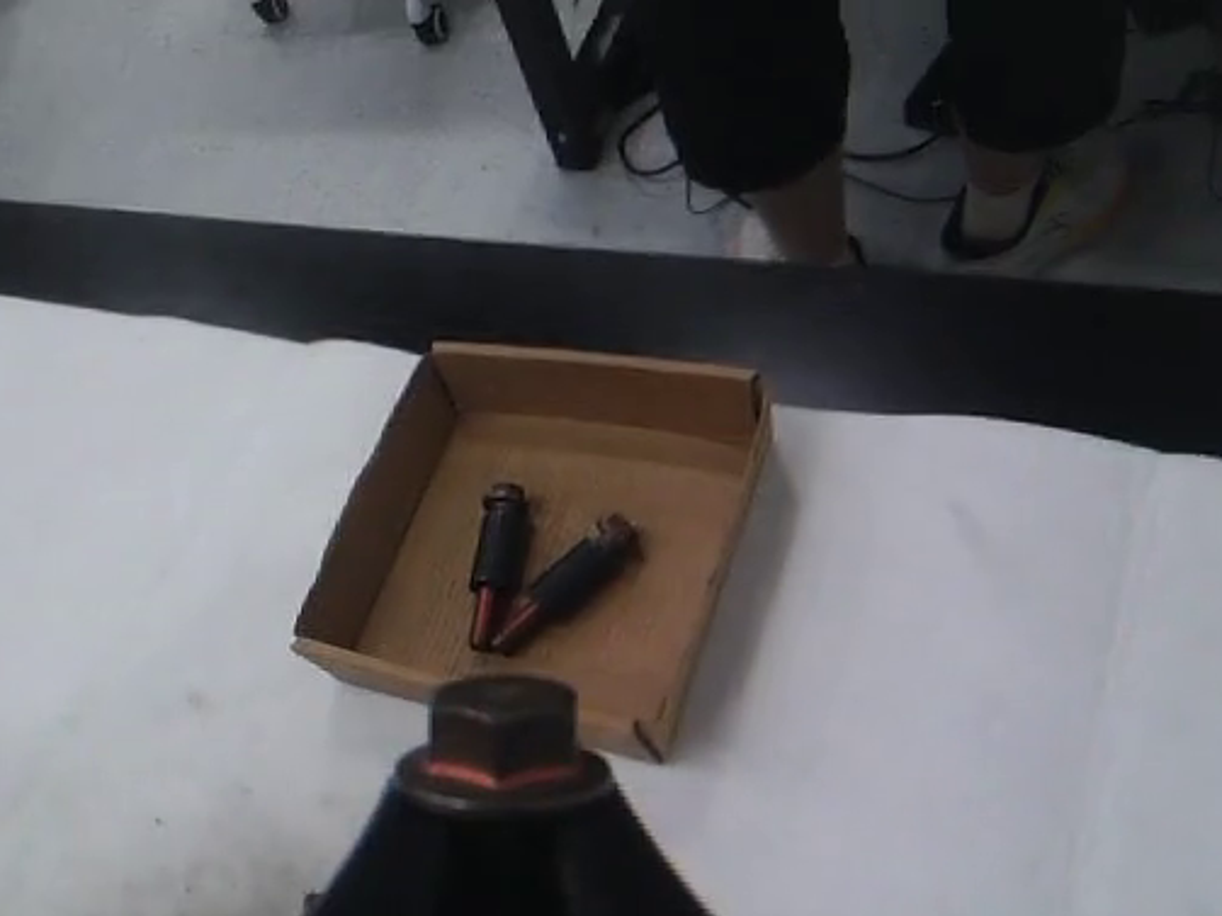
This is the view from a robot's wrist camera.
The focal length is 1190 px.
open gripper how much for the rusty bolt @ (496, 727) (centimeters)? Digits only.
1.3

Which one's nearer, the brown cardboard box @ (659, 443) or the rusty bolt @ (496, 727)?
rusty bolt

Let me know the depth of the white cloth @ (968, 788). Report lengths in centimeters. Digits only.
40.3

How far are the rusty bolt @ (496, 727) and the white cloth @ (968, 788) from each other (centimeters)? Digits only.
34.4

